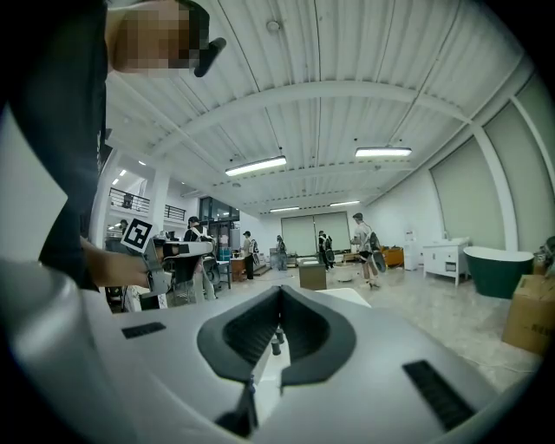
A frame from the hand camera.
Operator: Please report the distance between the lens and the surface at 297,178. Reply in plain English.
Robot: In this image, the depth of the surface at 297,178 is roughly 298.3 cm.
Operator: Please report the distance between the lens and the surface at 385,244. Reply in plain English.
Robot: In this image, the depth of the surface at 385,244 is roughly 423.3 cm.
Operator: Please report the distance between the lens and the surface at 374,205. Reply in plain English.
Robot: In this image, the depth of the surface at 374,205 is roughly 478.7 cm.
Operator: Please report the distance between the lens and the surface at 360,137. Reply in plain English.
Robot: In this image, the depth of the surface at 360,137 is roughly 188.5 cm.
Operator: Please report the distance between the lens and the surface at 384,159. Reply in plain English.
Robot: In this image, the depth of the surface at 384,159 is roughly 245.2 cm.
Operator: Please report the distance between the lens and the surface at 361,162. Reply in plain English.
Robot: In this image, the depth of the surface at 361,162 is roughly 262.7 cm.
